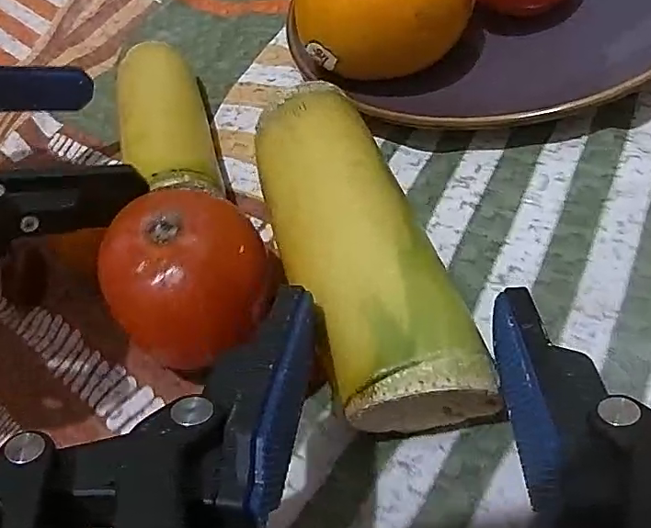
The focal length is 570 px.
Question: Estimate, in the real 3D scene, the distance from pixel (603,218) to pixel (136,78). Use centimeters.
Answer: 18.4 cm

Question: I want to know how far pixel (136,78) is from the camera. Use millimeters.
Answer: 218 mm

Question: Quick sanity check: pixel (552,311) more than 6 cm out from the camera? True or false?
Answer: true

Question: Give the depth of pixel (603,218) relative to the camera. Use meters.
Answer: 0.137 m

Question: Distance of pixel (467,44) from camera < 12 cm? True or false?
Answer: false

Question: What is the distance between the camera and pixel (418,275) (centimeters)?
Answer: 12.6 cm

